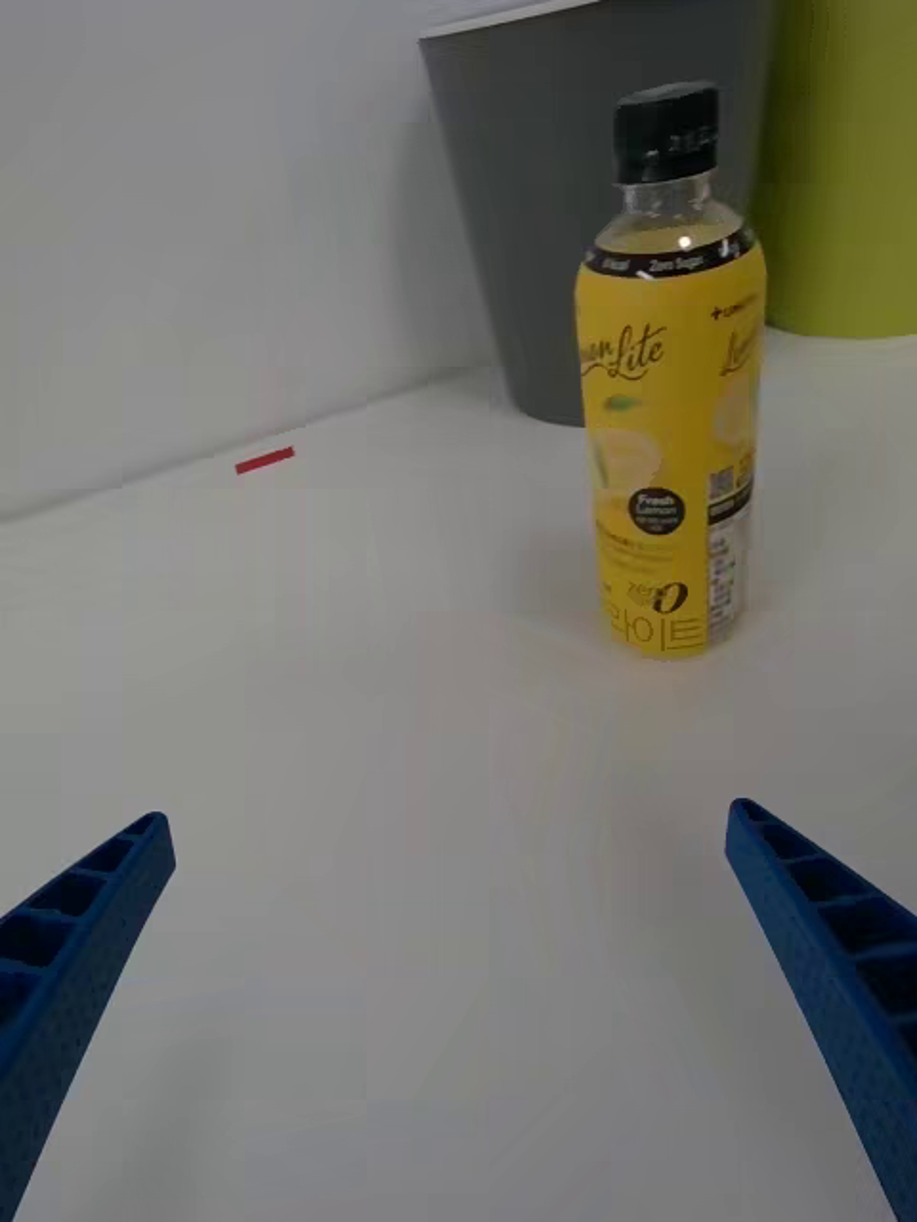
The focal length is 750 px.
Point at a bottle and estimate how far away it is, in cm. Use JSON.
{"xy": [669, 319], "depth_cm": 23.5}
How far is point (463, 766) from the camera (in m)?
0.301
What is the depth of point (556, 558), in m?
0.404
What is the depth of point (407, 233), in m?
0.552
